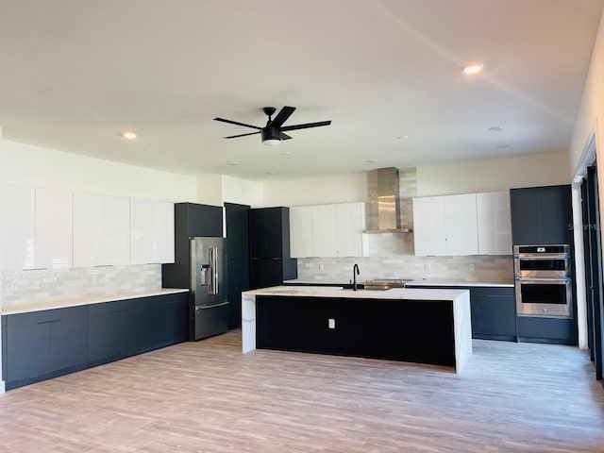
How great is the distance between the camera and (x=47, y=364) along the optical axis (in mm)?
5133

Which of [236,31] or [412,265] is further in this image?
[412,265]

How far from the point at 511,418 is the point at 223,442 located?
2318mm

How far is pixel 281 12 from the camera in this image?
2611 millimetres

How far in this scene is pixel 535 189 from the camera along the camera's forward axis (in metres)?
6.47

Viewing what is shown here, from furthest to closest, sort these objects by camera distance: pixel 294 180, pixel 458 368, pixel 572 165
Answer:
pixel 294 180 > pixel 572 165 > pixel 458 368

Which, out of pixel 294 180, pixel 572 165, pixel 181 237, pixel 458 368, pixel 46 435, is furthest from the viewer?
pixel 294 180

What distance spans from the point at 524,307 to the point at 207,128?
4991 mm

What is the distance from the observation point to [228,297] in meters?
8.02

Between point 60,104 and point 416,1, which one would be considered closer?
point 416,1

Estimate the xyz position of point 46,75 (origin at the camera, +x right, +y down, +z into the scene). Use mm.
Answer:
(-1954, -1160, 3436)

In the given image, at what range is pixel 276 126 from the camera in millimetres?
4289

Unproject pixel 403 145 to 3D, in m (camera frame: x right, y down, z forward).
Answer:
(1.37, -1.09, 6.05)

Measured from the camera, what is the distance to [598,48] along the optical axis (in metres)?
2.93

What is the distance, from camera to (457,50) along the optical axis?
3.16m

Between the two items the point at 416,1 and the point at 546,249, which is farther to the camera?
the point at 546,249

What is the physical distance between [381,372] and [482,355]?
1.55m

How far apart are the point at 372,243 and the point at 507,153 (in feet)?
8.64

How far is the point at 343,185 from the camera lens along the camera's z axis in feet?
27.5

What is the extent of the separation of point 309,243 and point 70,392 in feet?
15.4

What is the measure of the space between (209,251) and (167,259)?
2.24ft

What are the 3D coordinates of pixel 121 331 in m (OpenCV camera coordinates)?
(-2.44, 1.42, 6.05)

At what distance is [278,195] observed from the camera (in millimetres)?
9031
